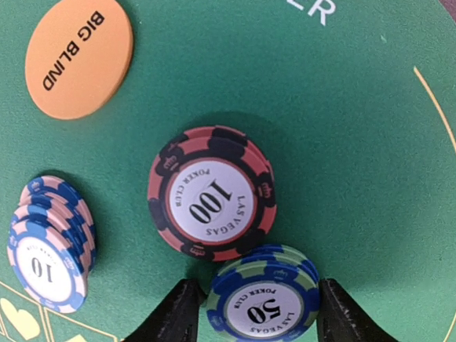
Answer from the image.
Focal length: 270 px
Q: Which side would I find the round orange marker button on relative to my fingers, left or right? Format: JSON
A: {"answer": "left"}
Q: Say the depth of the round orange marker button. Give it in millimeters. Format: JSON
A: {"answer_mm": 78}
